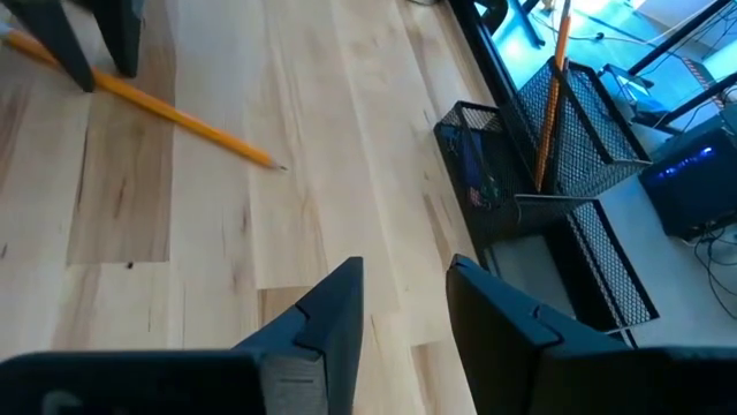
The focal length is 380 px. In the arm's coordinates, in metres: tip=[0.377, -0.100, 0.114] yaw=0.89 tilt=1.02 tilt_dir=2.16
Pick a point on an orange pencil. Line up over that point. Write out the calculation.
Orange pencil: at (21, 42)
Spot straight below the gripper: (298, 358)
Offset right in the picture ~ -0.185 m
Offset up in the picture ~ 0.155 m
Picture right, in the arm's axes = (cos(yaw), sin(yaw)) = (cos(0.89), sin(0.89)) = (0.629, 0.777)
Picture up, in the arm's axes = (-sin(yaw), cos(yaw)) = (-0.777, 0.629)
Move = offset right * picture right + offset up * picture up = -0.185 * (0.629, 0.777) + 0.155 * (-0.777, 0.629) = (-0.237, -0.046) m
Goal = tip + move = (0.377, -0.100) + (-0.237, -0.046) = (0.140, -0.146) m
Length of the move = sqrt((-0.237)**2 + (-0.046)**2) = 0.241 m
Lined up before moving (within 0.02 m)? 0.241 >= 0.02, so no
